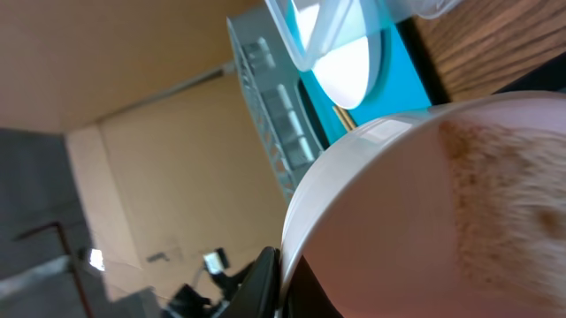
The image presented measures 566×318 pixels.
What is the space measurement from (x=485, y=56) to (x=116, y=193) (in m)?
1.070

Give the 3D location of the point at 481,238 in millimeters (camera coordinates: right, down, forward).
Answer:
(96, 39, 135)

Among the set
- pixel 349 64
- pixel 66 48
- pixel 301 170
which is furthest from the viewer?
pixel 66 48

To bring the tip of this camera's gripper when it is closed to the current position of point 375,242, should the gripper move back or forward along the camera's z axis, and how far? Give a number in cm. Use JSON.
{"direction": "forward", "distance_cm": 4.1}

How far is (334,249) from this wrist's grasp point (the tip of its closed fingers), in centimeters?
4.3

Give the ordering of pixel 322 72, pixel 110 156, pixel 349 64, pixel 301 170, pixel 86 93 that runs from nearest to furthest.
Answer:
pixel 349 64
pixel 322 72
pixel 301 170
pixel 86 93
pixel 110 156

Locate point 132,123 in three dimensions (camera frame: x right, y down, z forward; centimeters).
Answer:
(-50.3, -11.7, 96.8)

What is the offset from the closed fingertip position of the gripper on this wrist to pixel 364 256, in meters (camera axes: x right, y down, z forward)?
(0.040, 0.012, 0.040)

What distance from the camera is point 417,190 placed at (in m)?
0.133

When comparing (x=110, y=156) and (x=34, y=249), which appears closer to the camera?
(x=110, y=156)

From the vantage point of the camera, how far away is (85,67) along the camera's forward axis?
2.130ft

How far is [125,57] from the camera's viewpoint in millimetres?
671

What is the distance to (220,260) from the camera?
553 mm

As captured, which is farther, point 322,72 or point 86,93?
point 86,93

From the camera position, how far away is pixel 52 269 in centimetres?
184.4

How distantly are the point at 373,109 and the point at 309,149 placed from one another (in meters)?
0.198

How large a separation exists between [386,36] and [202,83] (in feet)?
2.735

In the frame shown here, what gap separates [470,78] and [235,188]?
89.5cm

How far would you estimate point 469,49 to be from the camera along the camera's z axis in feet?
0.604

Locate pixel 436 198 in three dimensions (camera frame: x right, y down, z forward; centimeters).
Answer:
(7.4, 1.9, 13.6)

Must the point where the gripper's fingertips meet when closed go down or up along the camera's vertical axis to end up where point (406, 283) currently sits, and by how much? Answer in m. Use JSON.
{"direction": "down", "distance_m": 0.027}

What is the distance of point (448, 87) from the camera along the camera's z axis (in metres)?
0.214

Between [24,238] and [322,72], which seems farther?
[24,238]

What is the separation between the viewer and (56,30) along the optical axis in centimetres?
51.5

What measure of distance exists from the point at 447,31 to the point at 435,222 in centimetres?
13.6

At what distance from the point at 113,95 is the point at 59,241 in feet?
5.183

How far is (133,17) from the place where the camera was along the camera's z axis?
56.2 centimetres
